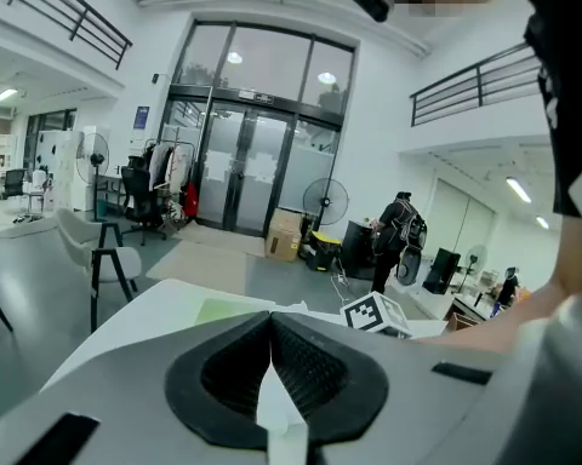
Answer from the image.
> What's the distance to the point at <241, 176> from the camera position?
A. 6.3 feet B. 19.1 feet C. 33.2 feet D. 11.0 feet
D
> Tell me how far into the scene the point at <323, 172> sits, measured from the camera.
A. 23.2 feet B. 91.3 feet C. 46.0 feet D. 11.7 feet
D
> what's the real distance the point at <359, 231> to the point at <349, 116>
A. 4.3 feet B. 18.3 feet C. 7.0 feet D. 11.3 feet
C
